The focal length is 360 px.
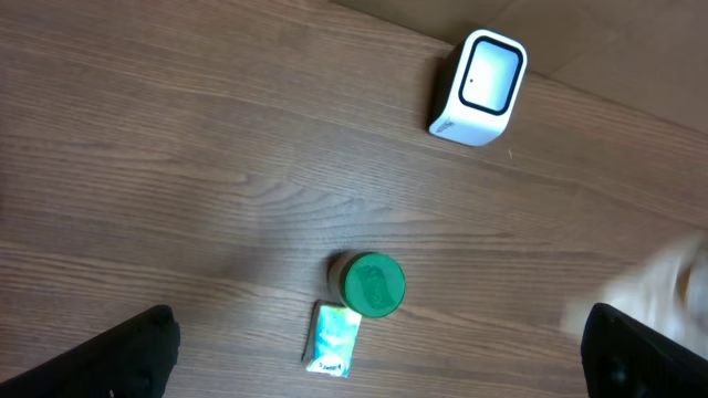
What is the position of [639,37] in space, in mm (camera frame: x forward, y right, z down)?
(447, 357, -204)

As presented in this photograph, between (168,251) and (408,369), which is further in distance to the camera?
(408,369)

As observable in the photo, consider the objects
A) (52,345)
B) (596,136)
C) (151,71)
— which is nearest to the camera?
(52,345)

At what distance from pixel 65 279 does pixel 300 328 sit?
25.2 cm

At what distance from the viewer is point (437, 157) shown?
50.0 centimetres

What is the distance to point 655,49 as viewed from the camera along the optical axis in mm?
463

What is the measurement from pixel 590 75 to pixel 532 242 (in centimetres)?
27.1

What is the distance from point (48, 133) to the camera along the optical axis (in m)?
0.379

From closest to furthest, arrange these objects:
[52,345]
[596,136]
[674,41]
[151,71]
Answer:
[52,345] < [151,71] < [674,41] < [596,136]

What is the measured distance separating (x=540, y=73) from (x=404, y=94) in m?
0.237

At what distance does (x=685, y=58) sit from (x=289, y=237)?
1.854 feet

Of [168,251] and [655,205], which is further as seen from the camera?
[655,205]

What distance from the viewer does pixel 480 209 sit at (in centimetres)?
51.0

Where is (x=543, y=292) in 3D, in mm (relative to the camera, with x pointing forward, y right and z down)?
(523, 275, 136)

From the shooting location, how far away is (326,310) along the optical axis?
41.1 cm

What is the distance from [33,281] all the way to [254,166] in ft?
0.821

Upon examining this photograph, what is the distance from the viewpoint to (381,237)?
465 millimetres

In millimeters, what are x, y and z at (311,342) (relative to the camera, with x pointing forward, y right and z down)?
(410, -51, 163)

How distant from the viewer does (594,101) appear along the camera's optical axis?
59.1cm

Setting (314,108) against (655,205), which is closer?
(314,108)

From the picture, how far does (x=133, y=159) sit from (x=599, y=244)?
2.172ft

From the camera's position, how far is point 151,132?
1.331 feet

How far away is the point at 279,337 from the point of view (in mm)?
418
